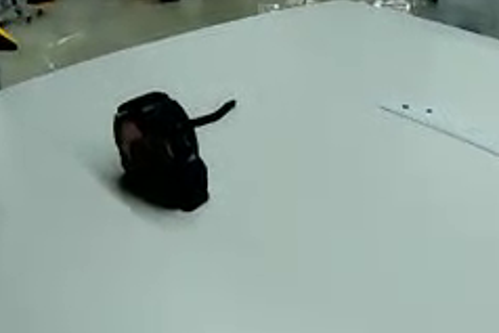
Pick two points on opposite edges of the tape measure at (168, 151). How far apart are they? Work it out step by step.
True size ≈ 9.2 cm
Edges: (162, 206), (175, 102)
Size in the image = √((175 − 162)² + (206 − 102)²) = 105 px
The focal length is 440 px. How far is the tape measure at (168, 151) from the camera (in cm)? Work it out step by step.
Distance = focal length × true size ÷ size in the image = 440 × 9.2 ÷ 105 = 38.6 cm
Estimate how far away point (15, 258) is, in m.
0.322
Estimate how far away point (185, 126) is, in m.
0.370
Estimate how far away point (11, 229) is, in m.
0.353
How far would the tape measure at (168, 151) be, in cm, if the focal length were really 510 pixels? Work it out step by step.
Distance = focal length × true size ÷ size in the image = 510 × 9.2 ÷ 105 = 44.7 cm
